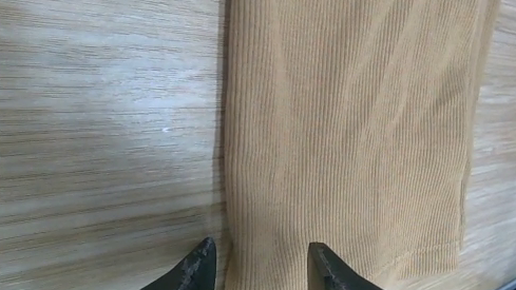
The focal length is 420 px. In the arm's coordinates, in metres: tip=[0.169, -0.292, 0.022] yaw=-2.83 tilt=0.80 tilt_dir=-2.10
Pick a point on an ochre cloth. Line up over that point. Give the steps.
Ochre cloth: at (359, 42)
Going straight down, the gripper lands at: (252, 244)
Offset right in the picture ≈ 0.054 m
Offset up in the picture ≈ 0.070 m
Picture right, in the arm's axes = (cos(yaw), sin(yaw)) = (cos(-2.83), sin(-2.83)) = (-0.952, -0.307)
Picture up, in the arm's axes = (-sin(yaw), cos(yaw)) = (0.307, -0.952)
Move = offset right × picture right + offset up × picture up = 0.054 × (-0.952, -0.307) + 0.070 × (0.307, -0.952) = (-0.030, -0.083) m
Goal = tip + move = (0.169, -0.292) + (-0.030, -0.083) = (0.139, -0.375) m
Length of the move = √((-0.030)² + (-0.083)²) = 0.088 m
Lined up to begin with (within 0.02 m)? 0.088 ≥ 0.02, so no
